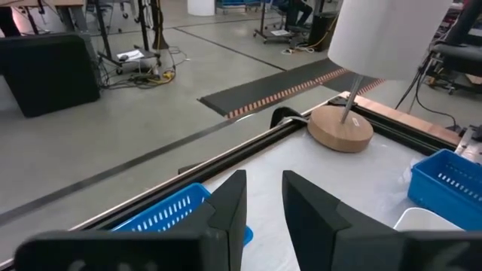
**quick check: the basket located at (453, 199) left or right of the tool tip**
Right

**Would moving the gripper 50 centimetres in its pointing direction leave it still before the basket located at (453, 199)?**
No

